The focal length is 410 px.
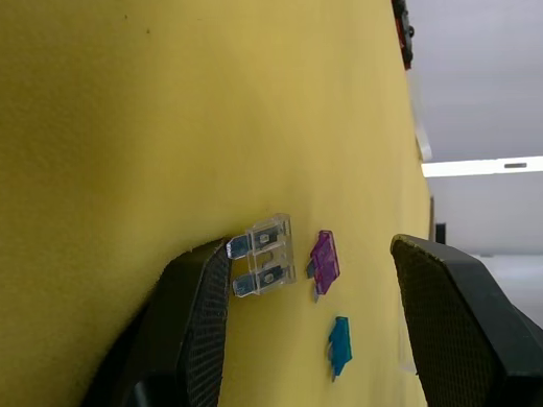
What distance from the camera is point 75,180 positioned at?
0.061 meters

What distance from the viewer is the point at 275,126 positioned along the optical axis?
0.122 metres

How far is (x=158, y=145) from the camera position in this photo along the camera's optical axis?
7.7 cm

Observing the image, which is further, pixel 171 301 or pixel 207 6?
pixel 207 6

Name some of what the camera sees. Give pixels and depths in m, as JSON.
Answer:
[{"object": "purple fuse", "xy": [323, 261], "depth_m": 0.145}]

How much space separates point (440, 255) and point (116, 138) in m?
0.061

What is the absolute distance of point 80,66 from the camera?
2.45 inches

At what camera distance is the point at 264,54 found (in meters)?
0.117

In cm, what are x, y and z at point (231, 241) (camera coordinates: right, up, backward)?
(-0.9, -0.9, -9.2)

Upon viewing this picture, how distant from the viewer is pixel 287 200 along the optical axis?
0.422 ft

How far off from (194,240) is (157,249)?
12mm

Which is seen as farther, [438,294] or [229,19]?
[229,19]

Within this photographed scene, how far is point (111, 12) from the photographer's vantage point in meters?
0.067

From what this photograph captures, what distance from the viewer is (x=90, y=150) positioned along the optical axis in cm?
6.3

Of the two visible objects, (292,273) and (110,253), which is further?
(292,273)

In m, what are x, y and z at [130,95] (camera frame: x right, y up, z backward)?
(-0.024, 0.018, -0.070)

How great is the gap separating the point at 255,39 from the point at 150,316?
0.080m
